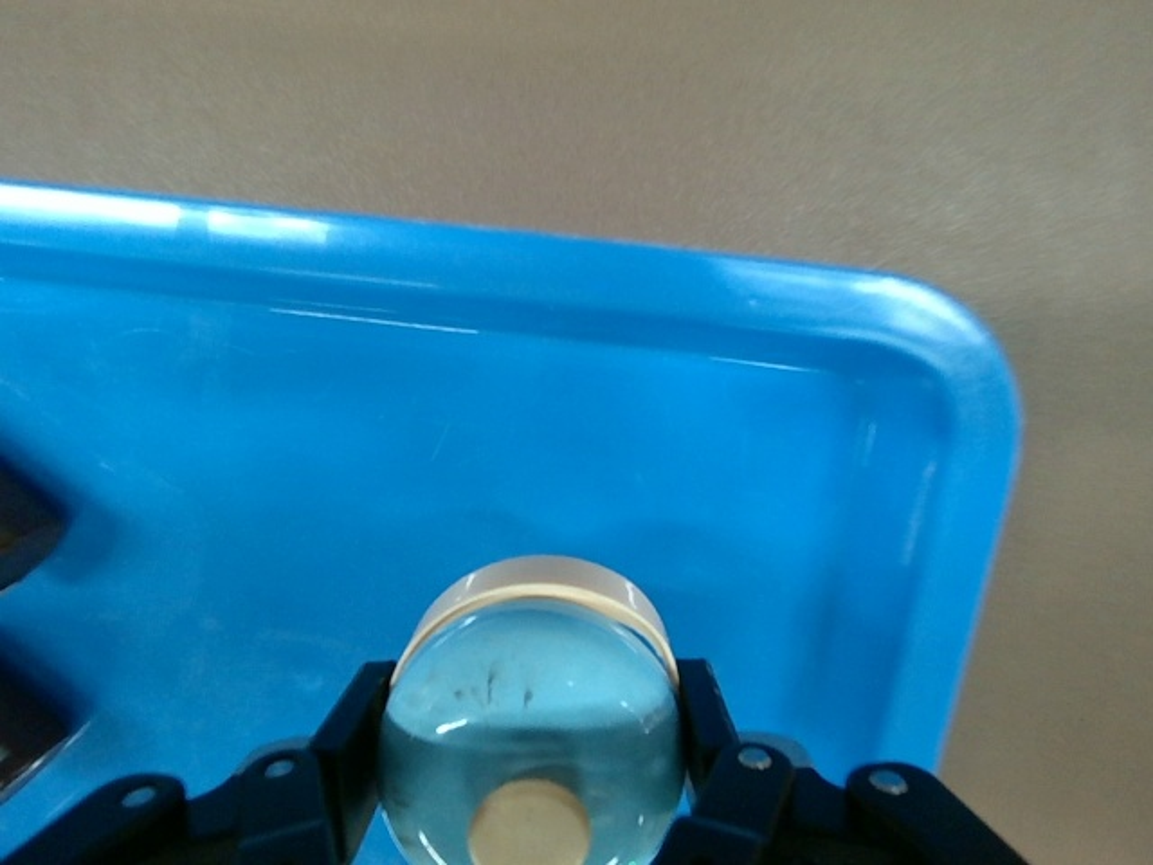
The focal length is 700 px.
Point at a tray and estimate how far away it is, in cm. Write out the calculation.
Position in the image: (294, 418)
Edge pixels: (71, 519), (1000, 519)
Size in the image = 1000 - 71 = 929 px
True size ≈ 24.1 cm
Depth = focal length * true size / size in the image = 700 * 24.1 / 929 = 18.2 cm
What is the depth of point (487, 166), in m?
0.171
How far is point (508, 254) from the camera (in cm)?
14.1
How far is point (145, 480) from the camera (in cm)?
19.3
